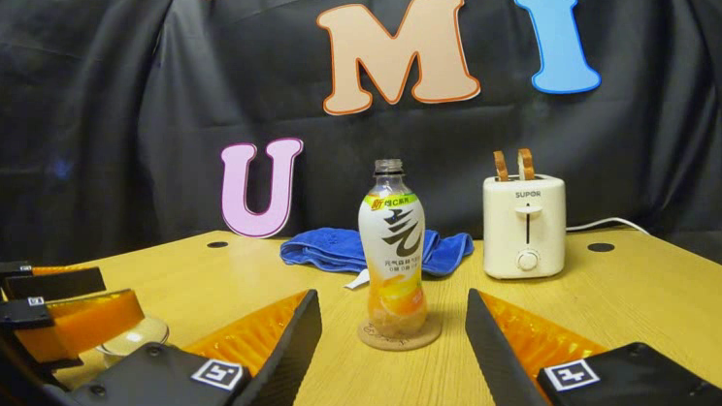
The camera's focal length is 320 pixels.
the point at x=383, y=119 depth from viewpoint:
72.4 cm
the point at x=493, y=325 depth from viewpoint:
11.3 cm
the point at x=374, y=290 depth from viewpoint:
31.3 cm
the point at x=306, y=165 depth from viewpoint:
84.3 cm
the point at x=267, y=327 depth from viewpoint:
11.9 cm
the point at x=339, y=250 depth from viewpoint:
59.8 cm
